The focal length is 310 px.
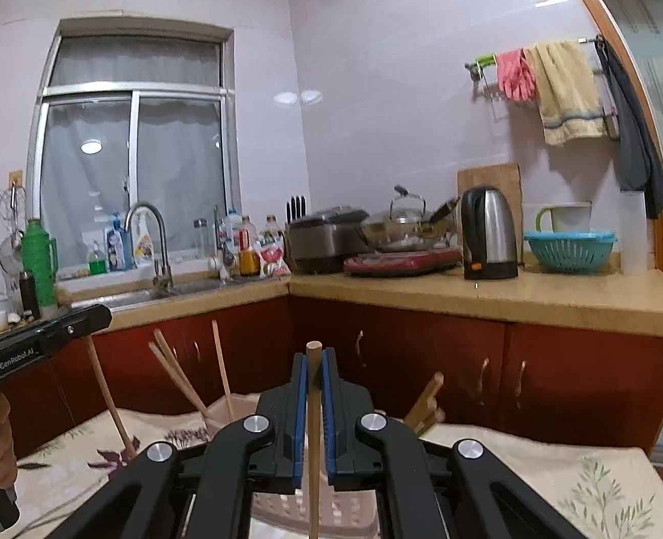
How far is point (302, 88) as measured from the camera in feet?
5.71

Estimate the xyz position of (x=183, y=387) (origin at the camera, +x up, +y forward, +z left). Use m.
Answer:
(-0.116, 0.270, 0.146)

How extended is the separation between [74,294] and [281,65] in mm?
1738

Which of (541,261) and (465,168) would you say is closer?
(541,261)

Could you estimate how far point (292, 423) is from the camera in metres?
0.08

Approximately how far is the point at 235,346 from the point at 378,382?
447 millimetres

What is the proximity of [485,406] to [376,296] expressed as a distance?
1.181 ft

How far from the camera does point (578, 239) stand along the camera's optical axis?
0.57 metres

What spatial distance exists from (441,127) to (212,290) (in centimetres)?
106.1

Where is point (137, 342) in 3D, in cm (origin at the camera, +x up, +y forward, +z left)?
(-19.3, 71.2, 52.3)

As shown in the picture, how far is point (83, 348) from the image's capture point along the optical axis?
0.61 meters

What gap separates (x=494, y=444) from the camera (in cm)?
39.0

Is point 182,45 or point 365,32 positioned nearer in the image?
point 365,32

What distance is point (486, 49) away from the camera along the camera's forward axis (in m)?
0.88

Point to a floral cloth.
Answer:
(590, 490)

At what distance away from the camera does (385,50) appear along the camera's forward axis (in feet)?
4.04

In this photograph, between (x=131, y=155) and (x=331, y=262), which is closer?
(x=331, y=262)

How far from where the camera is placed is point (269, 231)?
1376mm
